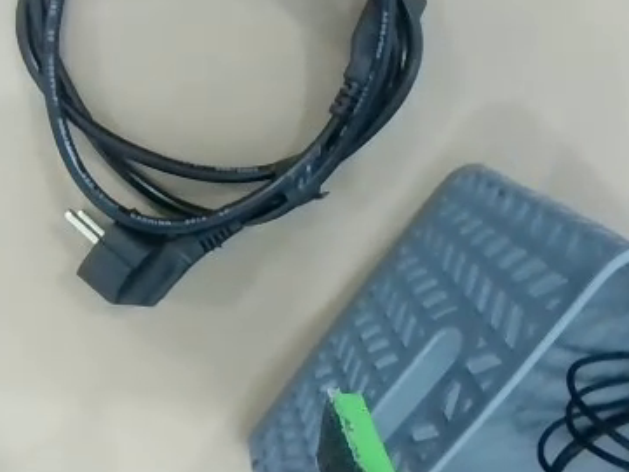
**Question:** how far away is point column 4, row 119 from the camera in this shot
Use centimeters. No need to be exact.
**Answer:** ~24 cm

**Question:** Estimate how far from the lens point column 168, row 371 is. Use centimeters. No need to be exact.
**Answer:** ~30 cm

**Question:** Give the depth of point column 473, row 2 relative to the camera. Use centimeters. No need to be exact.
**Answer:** ~25 cm

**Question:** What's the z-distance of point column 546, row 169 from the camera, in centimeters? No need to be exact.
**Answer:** ~29 cm

